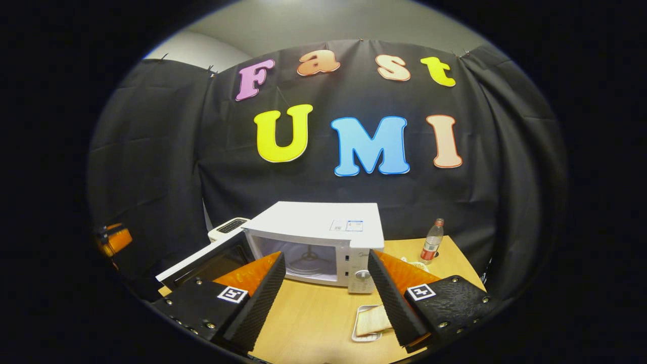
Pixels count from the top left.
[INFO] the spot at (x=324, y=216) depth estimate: 51.0 centimeters
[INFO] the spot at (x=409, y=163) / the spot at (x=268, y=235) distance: 63.5 centimeters
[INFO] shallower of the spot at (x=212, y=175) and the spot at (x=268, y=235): the spot at (x=268, y=235)
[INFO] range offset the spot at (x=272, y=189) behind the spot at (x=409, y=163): 14.1 centimeters
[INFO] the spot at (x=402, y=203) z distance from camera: 67.6 centimeters
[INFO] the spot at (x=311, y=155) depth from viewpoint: 71.8 centimeters
